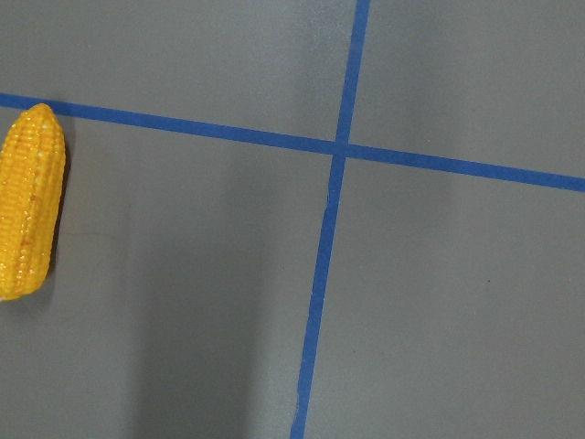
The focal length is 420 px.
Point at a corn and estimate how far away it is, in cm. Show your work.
Location: (33, 148)
Edges: (32, 107), (32, 292)
Size in pixels = 292 - 107 = 185 px
Actual size ~ 12.9 cm
Depth = focal length * actual size / size in pixels = 420 * 12.9 / 185 = 29.3 cm
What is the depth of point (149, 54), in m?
0.324
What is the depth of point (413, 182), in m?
0.320
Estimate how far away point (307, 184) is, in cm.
32.1
